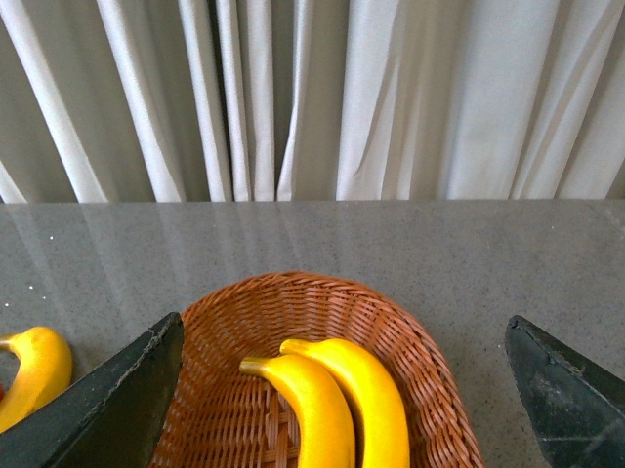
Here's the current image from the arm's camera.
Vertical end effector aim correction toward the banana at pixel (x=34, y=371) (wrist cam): down
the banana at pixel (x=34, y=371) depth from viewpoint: 32.1 cm
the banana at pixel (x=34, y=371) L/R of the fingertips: left
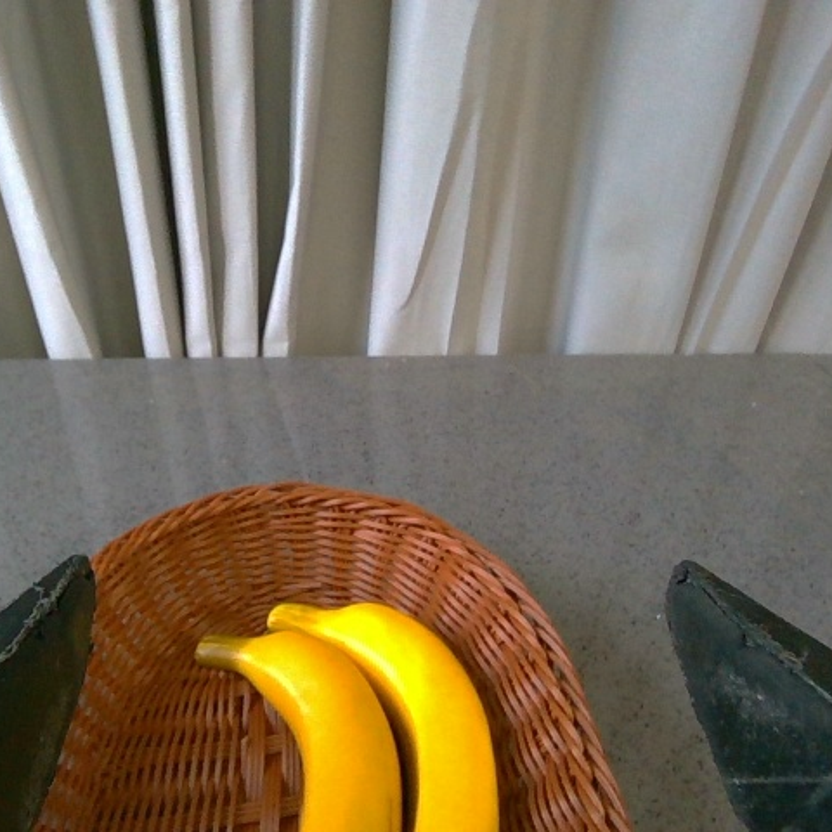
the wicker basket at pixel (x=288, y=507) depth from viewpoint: 36.4 cm
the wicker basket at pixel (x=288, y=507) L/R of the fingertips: left
